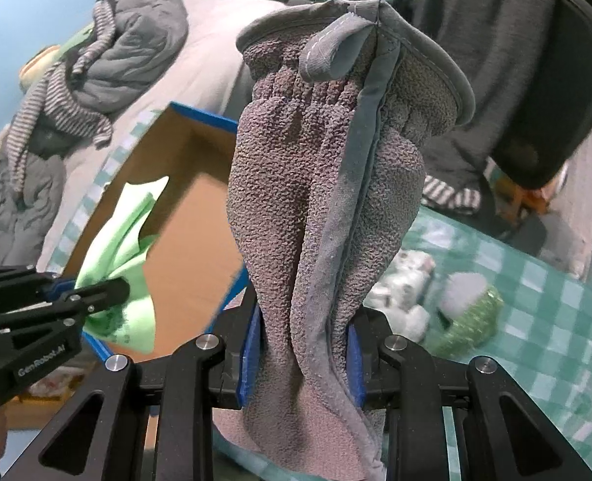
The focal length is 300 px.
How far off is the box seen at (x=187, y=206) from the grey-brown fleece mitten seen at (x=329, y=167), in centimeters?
The distance separating the grey-brown fleece mitten seen at (x=329, y=167) and the box seen at (x=187, y=206) is roughly 37.5 centimeters.
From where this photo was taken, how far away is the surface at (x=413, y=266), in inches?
The surface at (x=413, y=266) lies at roughly 11.9 inches from the camera.
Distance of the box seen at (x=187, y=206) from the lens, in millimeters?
The box seen at (x=187, y=206) lies at roughly 421 millimeters from the camera.
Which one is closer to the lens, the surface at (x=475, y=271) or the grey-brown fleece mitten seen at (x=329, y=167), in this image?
Of the grey-brown fleece mitten seen at (x=329, y=167) and the surface at (x=475, y=271), the one nearer the lens is the grey-brown fleece mitten seen at (x=329, y=167).
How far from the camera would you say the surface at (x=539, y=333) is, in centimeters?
In camera coordinates, the surface at (x=539, y=333) has a depth of 26.2 centimeters.
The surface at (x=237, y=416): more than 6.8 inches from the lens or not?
No.
